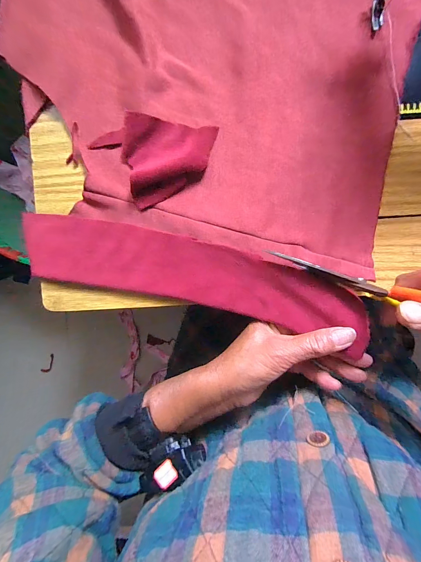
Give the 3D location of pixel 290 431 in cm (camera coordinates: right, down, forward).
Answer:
(6.7, 12.7, 22.9)

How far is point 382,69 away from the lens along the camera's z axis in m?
0.254

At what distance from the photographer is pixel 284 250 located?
9.97 inches

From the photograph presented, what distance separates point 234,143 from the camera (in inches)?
10.26

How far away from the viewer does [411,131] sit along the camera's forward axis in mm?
265

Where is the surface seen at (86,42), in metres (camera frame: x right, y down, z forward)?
(-0.114, -0.220, 0.250)

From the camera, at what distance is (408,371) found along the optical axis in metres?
0.430

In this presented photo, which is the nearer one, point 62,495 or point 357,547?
point 357,547

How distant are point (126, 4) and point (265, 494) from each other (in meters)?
0.404

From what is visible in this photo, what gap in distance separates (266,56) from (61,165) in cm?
22.1

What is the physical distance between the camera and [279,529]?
15.5cm

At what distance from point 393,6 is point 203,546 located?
1.454 feet

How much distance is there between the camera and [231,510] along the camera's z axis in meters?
0.166

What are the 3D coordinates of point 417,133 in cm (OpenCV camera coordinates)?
(20.1, -14.4, 26.4)

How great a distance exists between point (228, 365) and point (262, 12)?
1.083 ft

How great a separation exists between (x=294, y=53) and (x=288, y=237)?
17.4 centimetres

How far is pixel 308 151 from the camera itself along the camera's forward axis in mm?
260

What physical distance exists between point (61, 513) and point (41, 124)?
1.122 ft

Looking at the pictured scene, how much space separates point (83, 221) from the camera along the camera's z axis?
0.847 feet

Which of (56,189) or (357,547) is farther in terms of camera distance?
(56,189)
